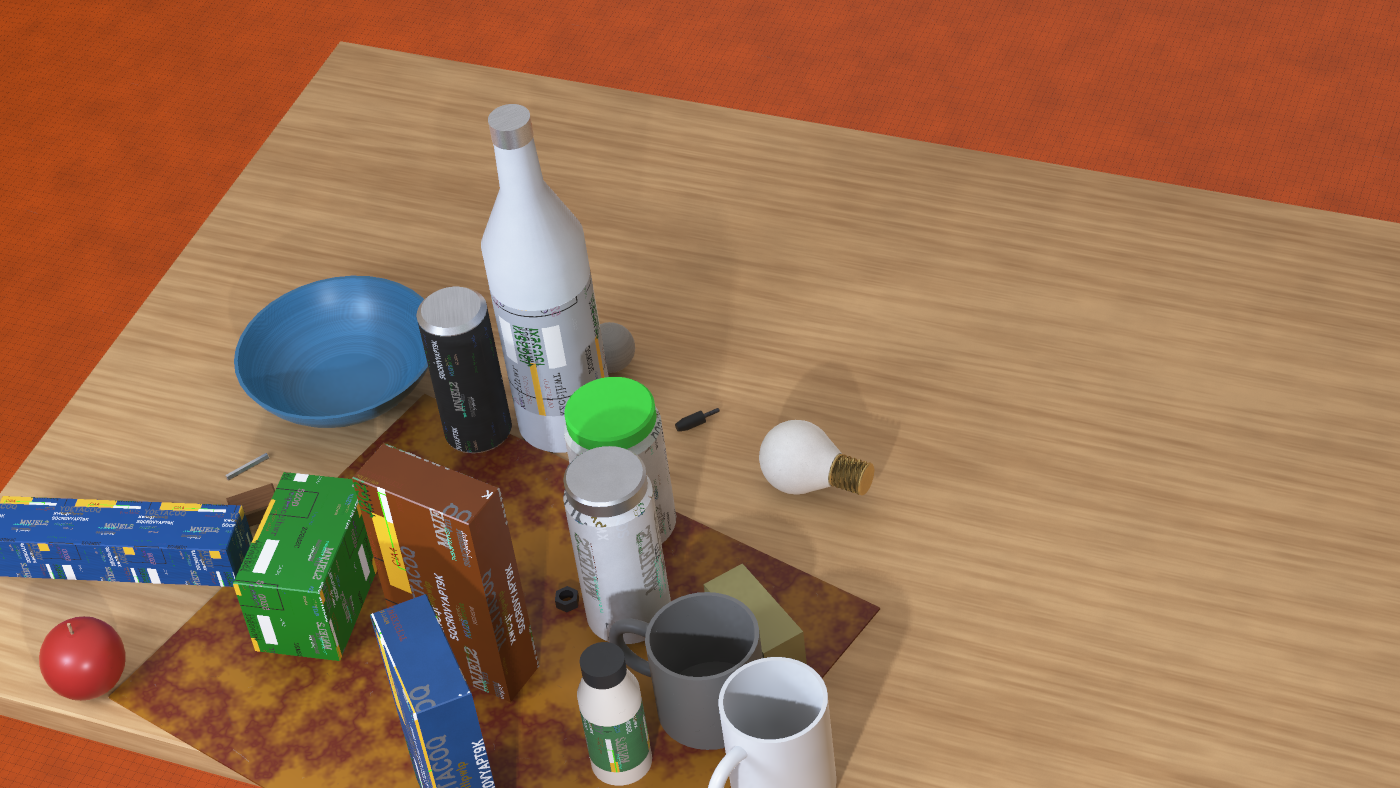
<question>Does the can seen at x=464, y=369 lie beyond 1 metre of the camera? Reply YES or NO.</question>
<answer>YES</answer>
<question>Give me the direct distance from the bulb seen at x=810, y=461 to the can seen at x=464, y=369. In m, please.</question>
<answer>about 0.27 metres</answer>
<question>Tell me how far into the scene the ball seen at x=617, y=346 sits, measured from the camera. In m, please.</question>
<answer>about 2.12 metres</answer>
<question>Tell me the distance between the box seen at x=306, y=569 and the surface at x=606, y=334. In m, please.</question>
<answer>about 0.33 metres</answer>
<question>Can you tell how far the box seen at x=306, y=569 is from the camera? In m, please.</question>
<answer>about 1.93 metres</answer>
